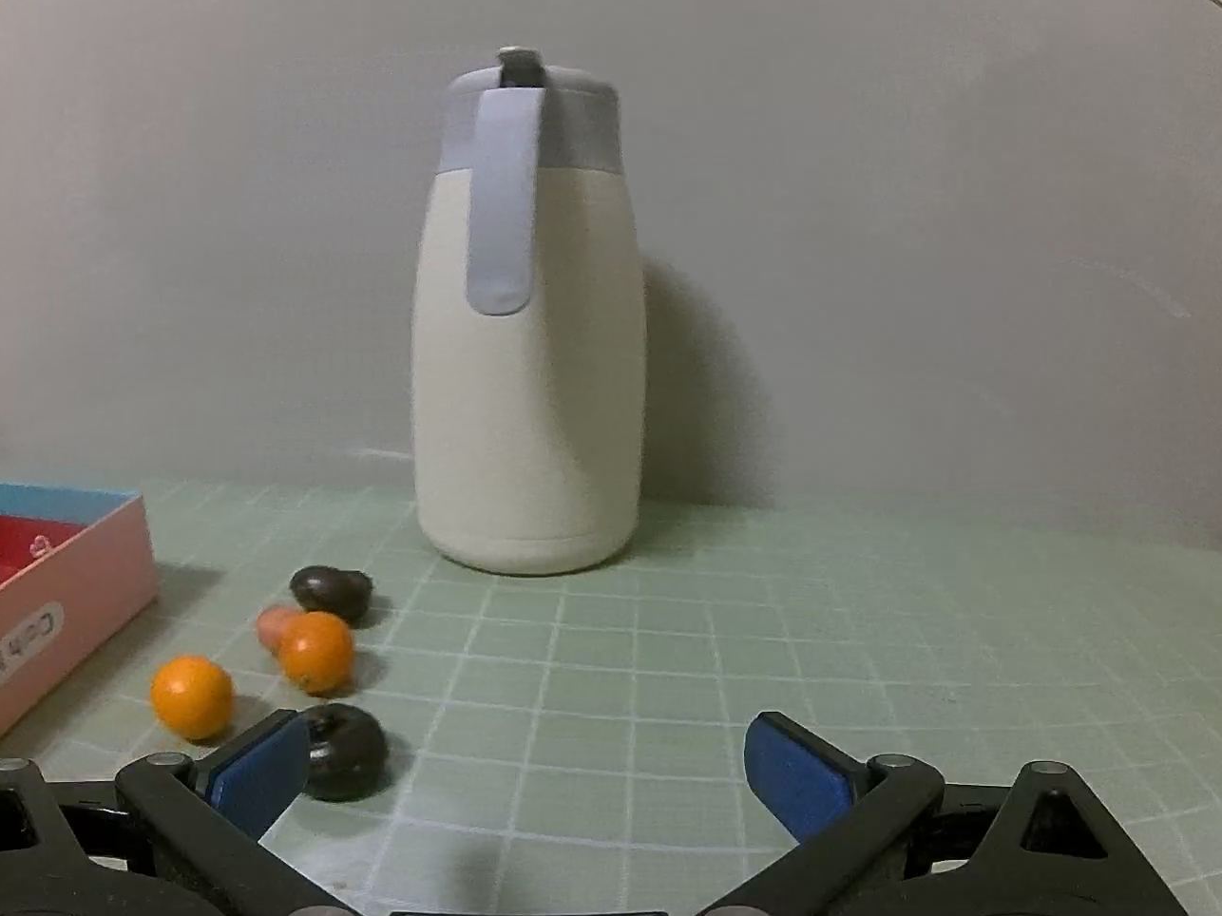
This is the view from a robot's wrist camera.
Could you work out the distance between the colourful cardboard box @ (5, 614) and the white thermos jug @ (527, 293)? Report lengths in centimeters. 25.2 cm
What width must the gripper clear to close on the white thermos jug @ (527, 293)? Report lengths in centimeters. 11.9 cm
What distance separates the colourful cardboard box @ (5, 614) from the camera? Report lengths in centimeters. 23.1 cm
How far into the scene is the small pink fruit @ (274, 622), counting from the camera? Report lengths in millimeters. 293 mm
